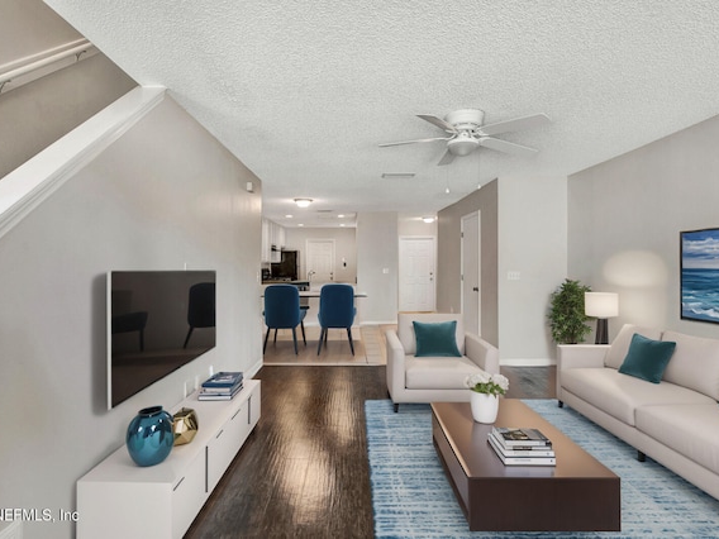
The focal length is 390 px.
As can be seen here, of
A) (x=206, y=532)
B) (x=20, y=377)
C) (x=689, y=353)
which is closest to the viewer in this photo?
(x=20, y=377)

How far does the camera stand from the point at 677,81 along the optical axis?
2.54 meters

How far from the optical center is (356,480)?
242 centimetres

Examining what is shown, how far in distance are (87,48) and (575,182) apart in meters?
5.33

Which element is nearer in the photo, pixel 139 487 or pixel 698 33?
pixel 139 487

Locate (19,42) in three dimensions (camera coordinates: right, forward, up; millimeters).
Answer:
(-2198, 2446, 1469)

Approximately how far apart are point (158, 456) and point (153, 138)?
1833 millimetres

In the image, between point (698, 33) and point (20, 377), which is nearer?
point (20, 377)

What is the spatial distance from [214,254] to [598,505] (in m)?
3.12

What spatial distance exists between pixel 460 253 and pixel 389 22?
5.43 metres

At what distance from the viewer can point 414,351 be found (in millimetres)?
4090

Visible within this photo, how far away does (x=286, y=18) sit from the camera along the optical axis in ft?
5.97

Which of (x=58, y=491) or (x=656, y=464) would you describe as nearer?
(x=58, y=491)

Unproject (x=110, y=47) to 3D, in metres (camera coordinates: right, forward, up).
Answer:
(-1.33, 2.03, 1.18)

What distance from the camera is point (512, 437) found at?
2.11 m

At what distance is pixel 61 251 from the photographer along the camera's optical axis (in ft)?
5.31

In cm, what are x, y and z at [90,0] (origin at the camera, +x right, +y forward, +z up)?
(-118, 166, 118)

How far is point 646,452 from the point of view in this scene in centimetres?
261

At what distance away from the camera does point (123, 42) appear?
1.99 m

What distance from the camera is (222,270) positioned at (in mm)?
3615

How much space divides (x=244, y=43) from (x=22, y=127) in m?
1.57

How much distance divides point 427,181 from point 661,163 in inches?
101

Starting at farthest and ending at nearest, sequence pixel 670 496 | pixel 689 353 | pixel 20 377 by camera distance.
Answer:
pixel 689 353 > pixel 670 496 > pixel 20 377
